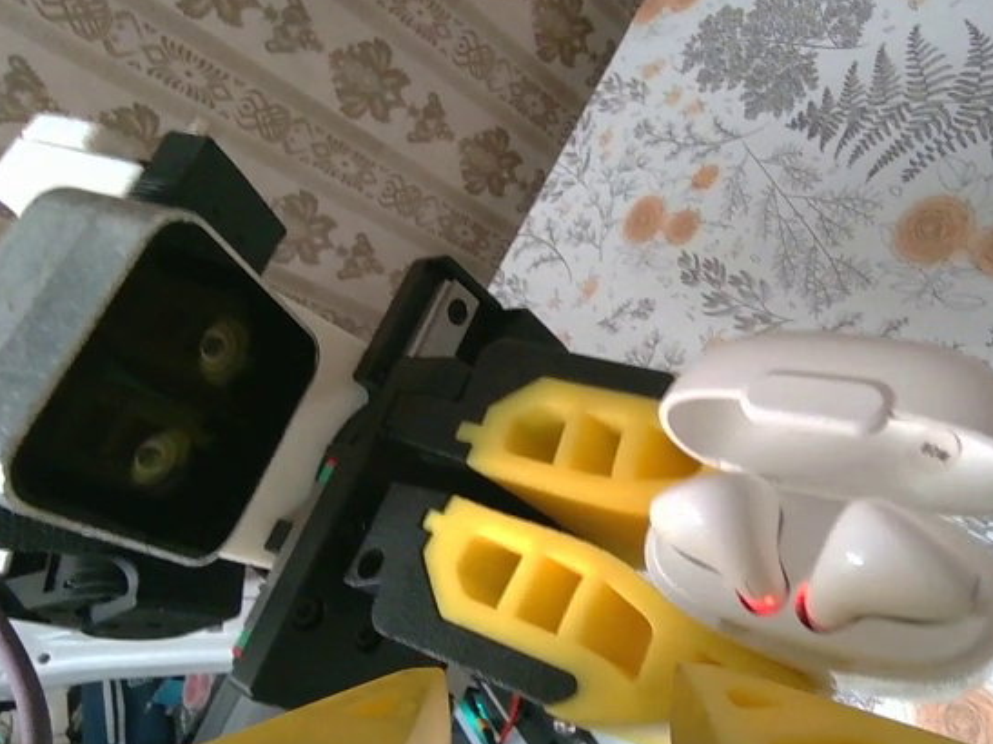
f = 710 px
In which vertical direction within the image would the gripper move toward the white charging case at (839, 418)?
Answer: up
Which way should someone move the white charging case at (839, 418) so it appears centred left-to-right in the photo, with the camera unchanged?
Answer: left
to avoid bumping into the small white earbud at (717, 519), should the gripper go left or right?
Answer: left
